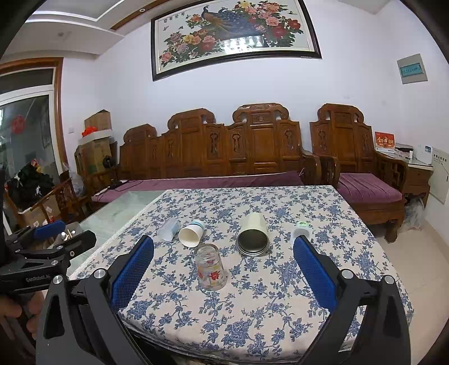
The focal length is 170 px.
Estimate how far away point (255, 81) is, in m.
1.388
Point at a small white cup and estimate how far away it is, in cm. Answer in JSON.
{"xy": [302, 230], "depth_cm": 45.2}
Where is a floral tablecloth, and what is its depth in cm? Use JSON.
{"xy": [252, 308], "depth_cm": 29.7}
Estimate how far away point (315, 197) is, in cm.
73.4
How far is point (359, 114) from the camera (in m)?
1.175
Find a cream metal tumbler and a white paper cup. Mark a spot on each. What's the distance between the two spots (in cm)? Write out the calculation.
Cream metal tumbler: pixel (253, 234), depth ~ 47.4 cm
White paper cup: pixel (191, 234), depth ~ 51.7 cm
Gap across the image ~ 18.3 cm
Depth gap = 51.7 - 47.4 = 4.3 cm
Total distance = sqrt(gap across the image**2 + depth gap**2) = sqrt(18.3**2 + 4.3**2) = 18.8 cm
